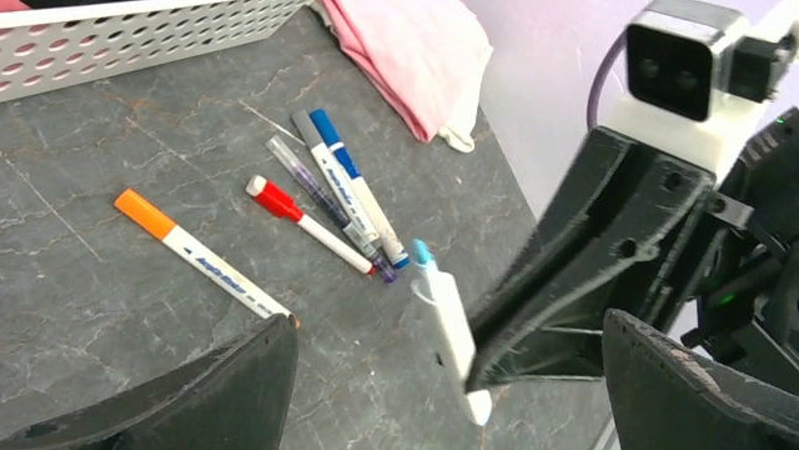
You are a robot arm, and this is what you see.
1. If the blue-ended pen near (390, 243) were perfectly sharp in this shot, would any blur on the white pen near (433, 288) come from it being behind the focus or in front of the focus?
in front of the focus
2. Would the white pen near (433, 288) need a longer hook than the blue-ended pen near (390, 243) to pull it in to the camera?
no
